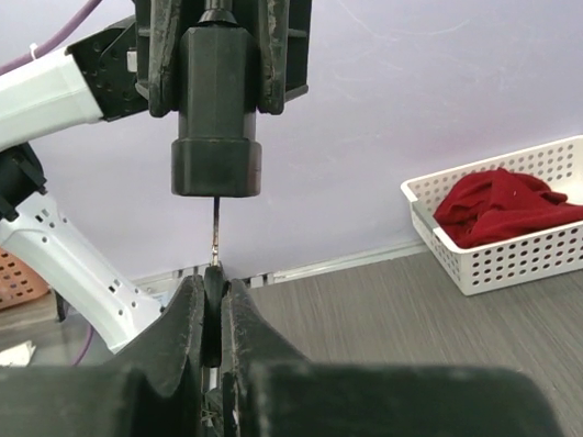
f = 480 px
Estimate the real-world distance between pixel (464, 90) and pixel (428, 12). Give it in centimeters. Answer in a sentence. The distance from pixel (464, 90) to pixel (428, 12) is 13.1 centimetres.
So is pixel (395, 189) further from the camera than 50 centimetres, would you say? yes
distance camera pixel (464, 90)
Give it in centimeters. Answer in a sentence. Seen from the camera, pixel (464, 90) lies at a depth of 74.7 centimetres.
